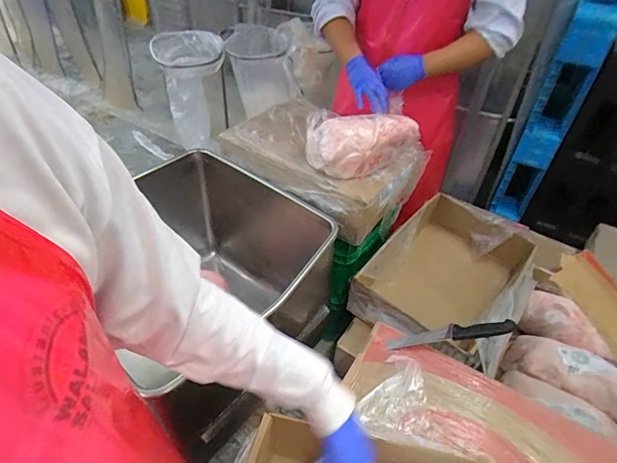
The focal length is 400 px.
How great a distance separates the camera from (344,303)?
1.387 meters

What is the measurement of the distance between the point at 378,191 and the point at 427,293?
594 millimetres

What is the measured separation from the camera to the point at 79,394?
21.1cm

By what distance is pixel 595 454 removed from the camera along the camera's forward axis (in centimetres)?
77.7

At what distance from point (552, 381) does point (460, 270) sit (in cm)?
55.5

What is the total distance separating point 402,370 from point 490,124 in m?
1.445

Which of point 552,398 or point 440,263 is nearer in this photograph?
point 552,398

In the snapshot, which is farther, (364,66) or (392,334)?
(364,66)

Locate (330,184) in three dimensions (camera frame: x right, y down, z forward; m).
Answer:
(0.062, -0.135, 1.156)

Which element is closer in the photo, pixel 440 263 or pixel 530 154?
pixel 440 263

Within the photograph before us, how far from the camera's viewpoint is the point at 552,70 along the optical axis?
1626 mm

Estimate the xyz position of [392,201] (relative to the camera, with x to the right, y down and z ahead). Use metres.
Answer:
(0.262, -0.095, 1.247)

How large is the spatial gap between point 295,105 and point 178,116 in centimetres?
77.6

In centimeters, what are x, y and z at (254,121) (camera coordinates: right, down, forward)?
(-19.8, -40.1, 144.4)

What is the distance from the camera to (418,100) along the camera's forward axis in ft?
3.970

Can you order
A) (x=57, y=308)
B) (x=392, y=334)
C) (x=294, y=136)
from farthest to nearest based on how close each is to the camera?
(x=294, y=136) > (x=392, y=334) > (x=57, y=308)

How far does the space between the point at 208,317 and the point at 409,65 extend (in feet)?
3.144

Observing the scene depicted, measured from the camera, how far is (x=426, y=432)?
2.615 ft

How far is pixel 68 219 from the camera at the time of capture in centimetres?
23.1

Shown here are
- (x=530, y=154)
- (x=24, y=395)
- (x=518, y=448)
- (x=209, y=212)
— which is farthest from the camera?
(x=530, y=154)

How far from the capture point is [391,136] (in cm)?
116.1

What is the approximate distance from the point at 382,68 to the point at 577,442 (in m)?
1.007

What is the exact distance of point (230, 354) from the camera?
452 millimetres
